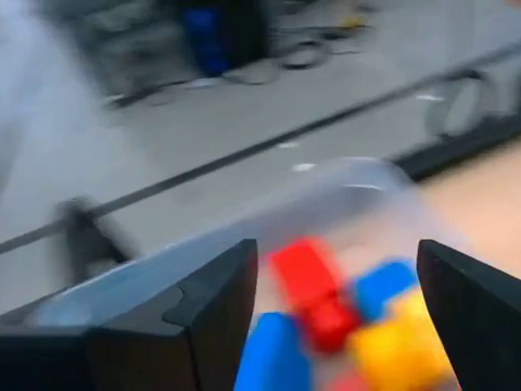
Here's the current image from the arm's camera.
Estimate the left/right move needed to align the gripper with the red block at (304, 270). Report lengths in centimeters. No need to be exact. Digits only. Use signs: + is left.
+1
Looking at the image, does the blue block at (275, 364) sit to the right of the end effector?
No.
If the gripper moves 2.5 cm in the direction it points, is it still short of the red block at (304, 270), or not?
Yes.
